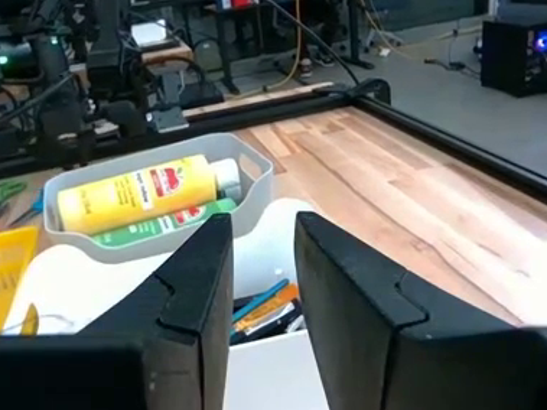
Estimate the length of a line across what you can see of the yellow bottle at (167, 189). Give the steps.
Actual size ≈ 16.3 cm
Edges: (59, 213), (238, 174)
Size in the image = √((238 − 59)² + (213 − 174)²) = 183 px
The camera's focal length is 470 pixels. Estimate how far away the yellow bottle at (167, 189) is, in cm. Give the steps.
Distance = focal length × actual size ÷ size in the image = 470 × 16.3 ÷ 183 = 41.9 cm
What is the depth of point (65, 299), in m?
0.33
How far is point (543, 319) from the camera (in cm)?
31.2
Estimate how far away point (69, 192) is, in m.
0.40
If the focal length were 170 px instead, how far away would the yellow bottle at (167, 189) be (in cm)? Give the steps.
Distance = focal length × actual size ÷ size in the image = 170 × 16.3 ÷ 183 = 15.1 cm
